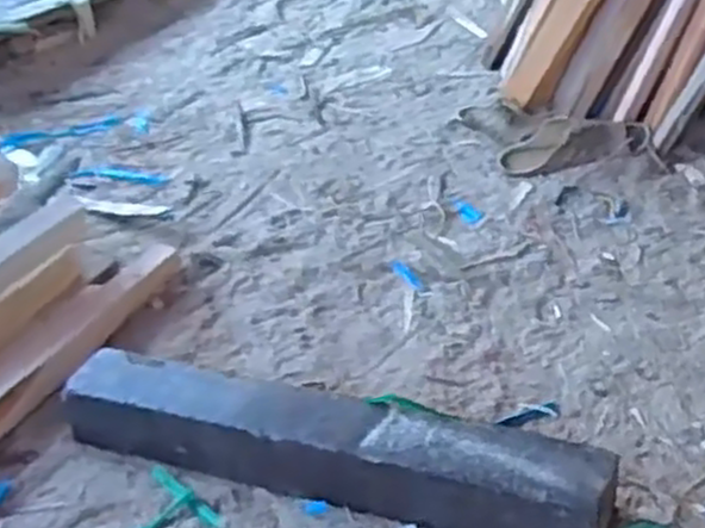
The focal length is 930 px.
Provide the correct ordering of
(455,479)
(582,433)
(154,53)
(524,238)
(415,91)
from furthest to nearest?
(154,53) > (415,91) > (524,238) > (582,433) > (455,479)

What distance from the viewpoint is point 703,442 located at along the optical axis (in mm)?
1087

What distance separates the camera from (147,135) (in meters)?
2.09

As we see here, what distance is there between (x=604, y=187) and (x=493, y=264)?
0.888ft

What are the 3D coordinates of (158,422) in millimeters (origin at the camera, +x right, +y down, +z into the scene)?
(-230, 190, 1160)

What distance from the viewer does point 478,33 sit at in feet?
7.37

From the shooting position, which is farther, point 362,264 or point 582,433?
point 362,264

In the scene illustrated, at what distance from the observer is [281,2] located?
105.54 inches

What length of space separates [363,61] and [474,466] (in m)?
1.45

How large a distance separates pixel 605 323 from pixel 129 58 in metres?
1.68

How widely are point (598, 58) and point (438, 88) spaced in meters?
0.42

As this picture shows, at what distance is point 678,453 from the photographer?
3.545 ft

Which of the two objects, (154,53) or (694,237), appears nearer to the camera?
(694,237)

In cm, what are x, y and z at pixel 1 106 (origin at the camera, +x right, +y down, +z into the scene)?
(-82.6, -37.5, 230.1)

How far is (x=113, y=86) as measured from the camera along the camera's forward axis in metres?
2.36

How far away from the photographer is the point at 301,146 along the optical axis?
1.96 m

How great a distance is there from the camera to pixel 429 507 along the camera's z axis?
3.355 ft

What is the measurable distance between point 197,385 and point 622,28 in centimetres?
103.9

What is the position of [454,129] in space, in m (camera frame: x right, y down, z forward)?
(0.207, -0.273, 1.870)

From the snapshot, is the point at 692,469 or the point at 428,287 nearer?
the point at 692,469

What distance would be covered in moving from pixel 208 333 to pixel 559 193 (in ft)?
2.09

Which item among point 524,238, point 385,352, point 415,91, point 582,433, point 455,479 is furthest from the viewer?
point 415,91

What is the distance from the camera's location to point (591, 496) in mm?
925
